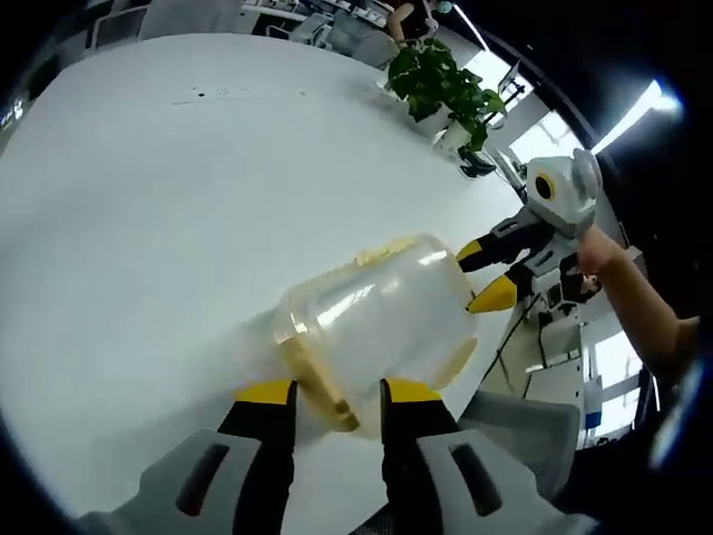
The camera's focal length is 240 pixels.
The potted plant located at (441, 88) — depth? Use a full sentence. From the viewpoint of this photo, the potted plant located at (441, 88) is 42.4 centimetres away.
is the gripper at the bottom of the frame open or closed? It's open, with a gap between its two fingers.
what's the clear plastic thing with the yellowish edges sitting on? the white table
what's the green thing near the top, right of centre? a leafy potted plant
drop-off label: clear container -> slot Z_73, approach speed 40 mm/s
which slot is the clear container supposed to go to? Z_73
